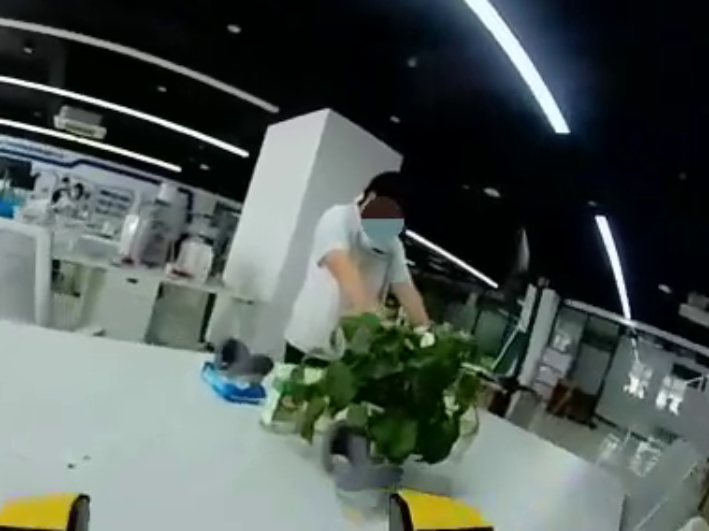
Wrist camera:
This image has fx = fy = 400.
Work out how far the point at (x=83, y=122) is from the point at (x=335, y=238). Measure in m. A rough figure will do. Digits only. 5.8
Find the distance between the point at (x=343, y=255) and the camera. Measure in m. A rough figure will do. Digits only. 1.5
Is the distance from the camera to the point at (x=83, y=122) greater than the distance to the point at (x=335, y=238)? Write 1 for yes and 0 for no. 1
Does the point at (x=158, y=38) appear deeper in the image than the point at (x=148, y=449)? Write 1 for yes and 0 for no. 1
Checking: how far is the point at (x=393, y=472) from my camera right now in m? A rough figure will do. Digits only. 0.5
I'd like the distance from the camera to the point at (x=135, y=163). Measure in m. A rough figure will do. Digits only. 5.8
